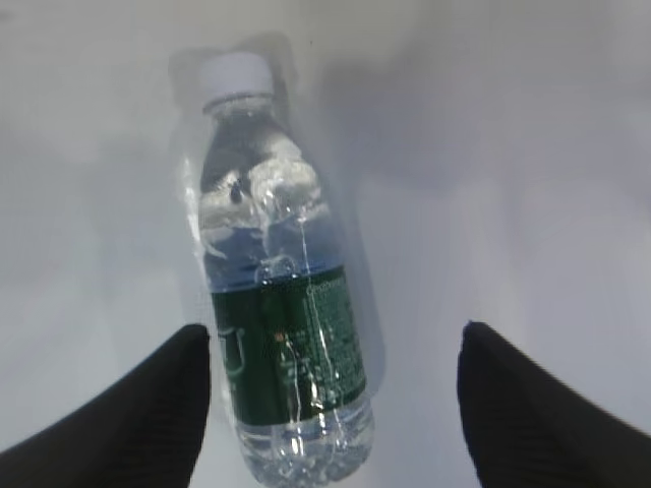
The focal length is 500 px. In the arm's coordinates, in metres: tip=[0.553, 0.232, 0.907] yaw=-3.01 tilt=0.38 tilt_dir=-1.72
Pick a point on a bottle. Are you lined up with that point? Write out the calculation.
Bottle: pixel (275, 261)
Where the gripper would land: (309, 302)
Gap right in the image: about -0.014 m
Gap up in the image: about 0.017 m
Image right, in the arm's axes = (cos(yaw), sin(yaw)) = (cos(-3.01), sin(-3.01)) = (-0.991, -0.131)
Image up, in the arm's axes = (-sin(yaw), cos(yaw)) = (0.131, -0.991)
Move = gap right * image right + gap up * image up = -0.014 * (-0.991, -0.131) + 0.017 * (0.131, -0.991) = (0.016, -0.015) m
New position = tip + move = (0.553, 0.232) + (0.016, -0.015) = (0.569, 0.217) m
Length of the move = sqrt(0.016^2 + (-0.015)^2) = 0.022 m
Lined up (within 0.02 m)? 0.022 >= 0.02, so no
